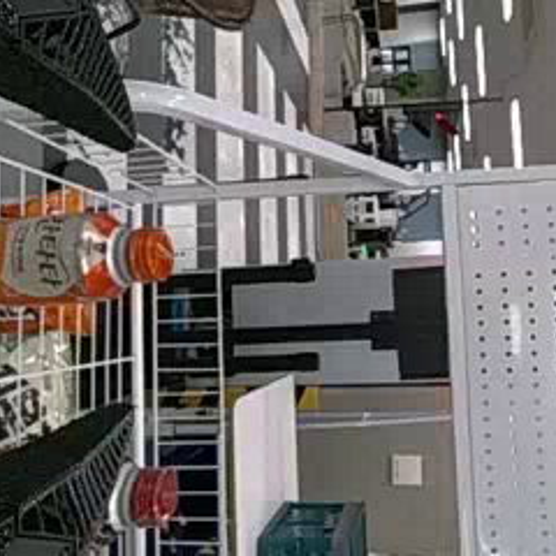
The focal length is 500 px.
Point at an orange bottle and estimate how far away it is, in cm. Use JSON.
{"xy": [56, 260], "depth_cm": 32.4}
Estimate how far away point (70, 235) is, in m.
0.33
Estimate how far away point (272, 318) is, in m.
2.27
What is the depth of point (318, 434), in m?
2.17
